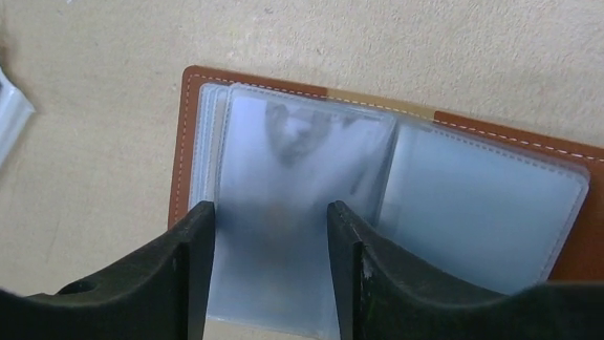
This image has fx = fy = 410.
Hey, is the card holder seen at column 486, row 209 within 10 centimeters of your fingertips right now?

Yep

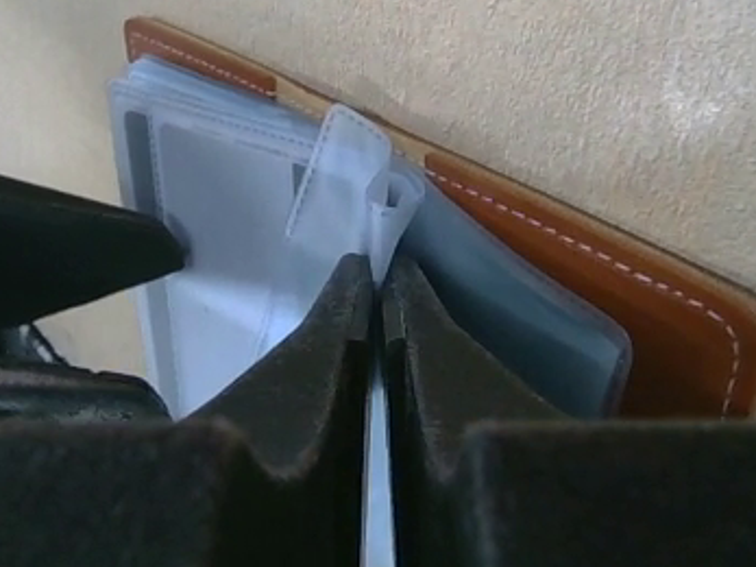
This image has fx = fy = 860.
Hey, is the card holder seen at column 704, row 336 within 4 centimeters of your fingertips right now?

Nope

